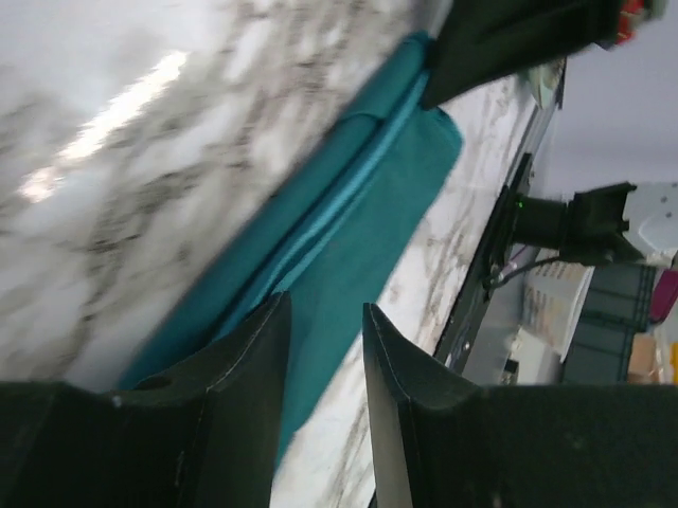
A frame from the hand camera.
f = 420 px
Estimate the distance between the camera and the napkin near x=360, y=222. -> roughly 19.1 centimeters
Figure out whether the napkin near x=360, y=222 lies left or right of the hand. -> right
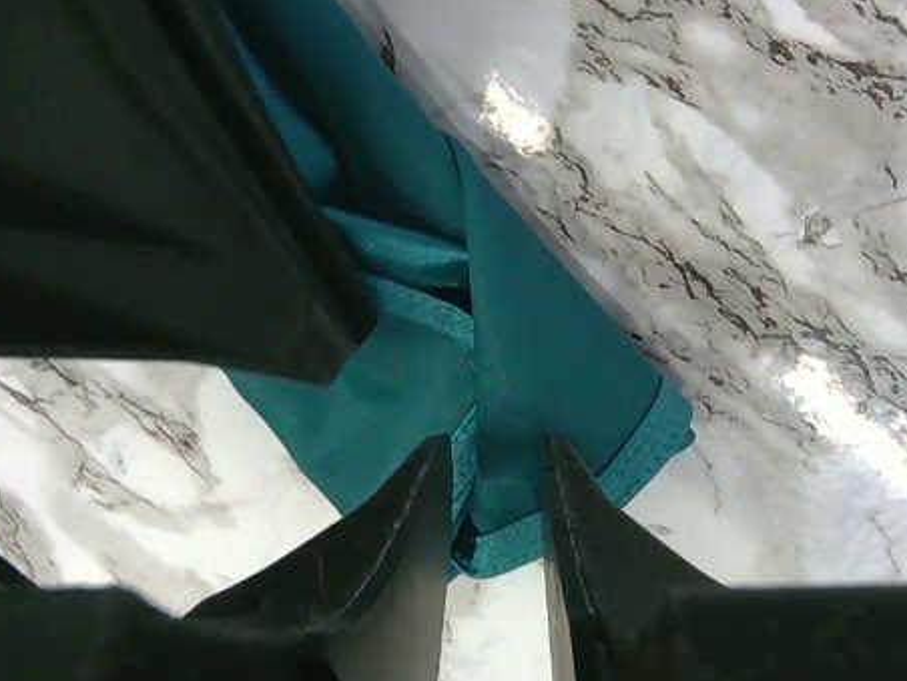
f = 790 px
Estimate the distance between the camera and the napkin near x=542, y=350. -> roughly 15.3 centimeters
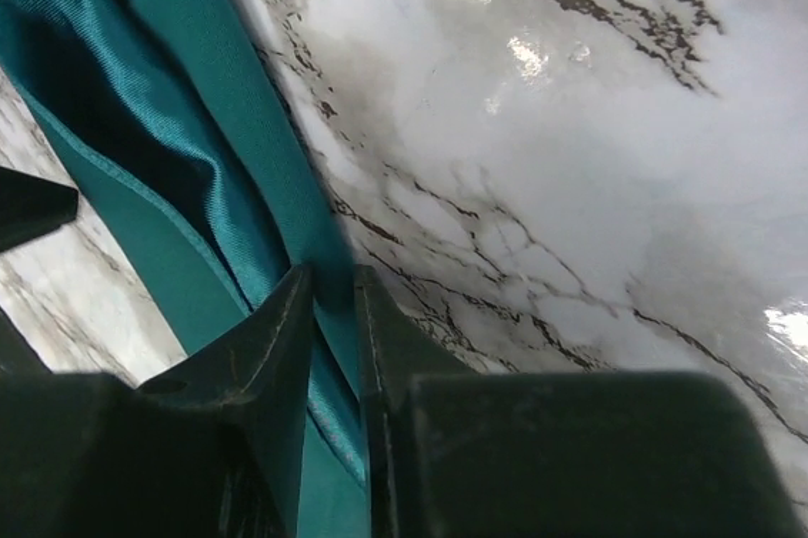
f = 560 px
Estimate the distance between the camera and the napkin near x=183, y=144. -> roughly 14.5 centimeters
